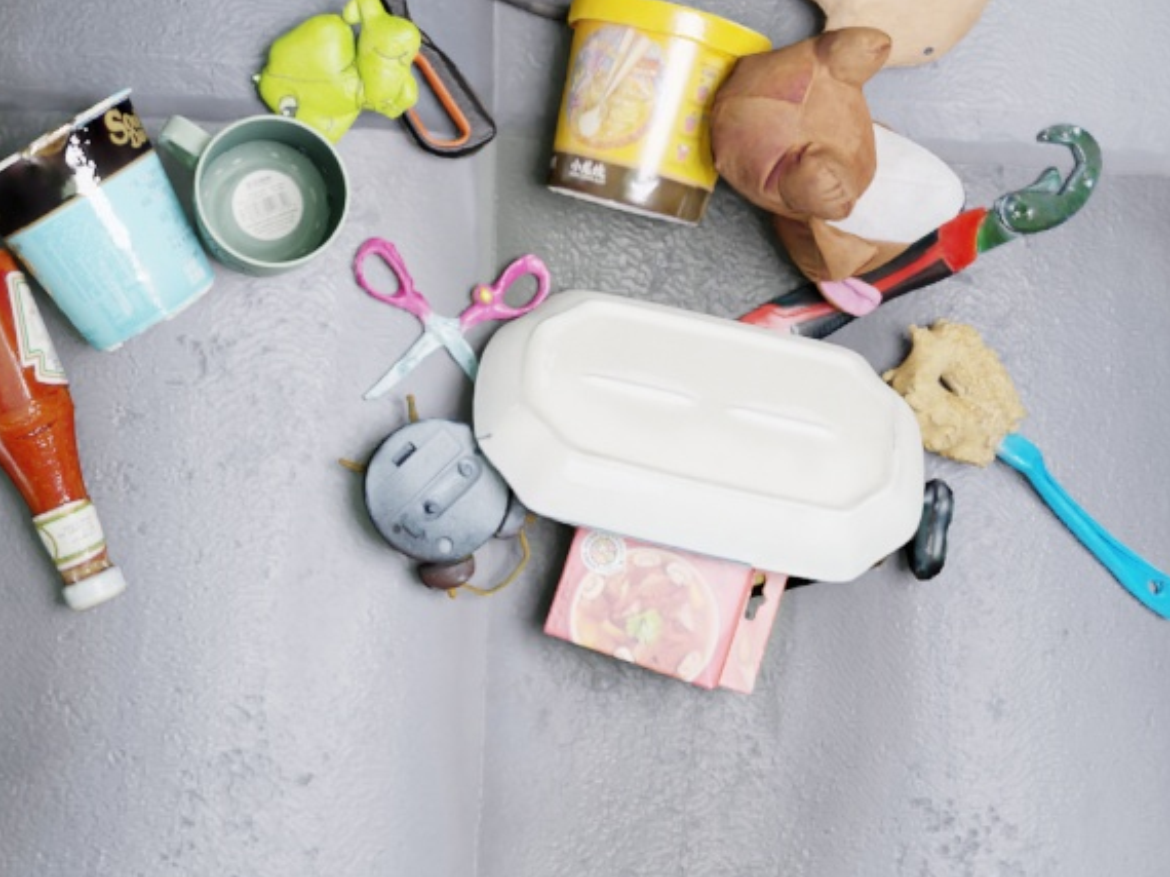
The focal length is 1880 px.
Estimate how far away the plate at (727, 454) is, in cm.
107.2
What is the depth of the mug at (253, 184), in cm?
105.4
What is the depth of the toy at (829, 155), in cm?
106.8
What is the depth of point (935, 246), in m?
1.16
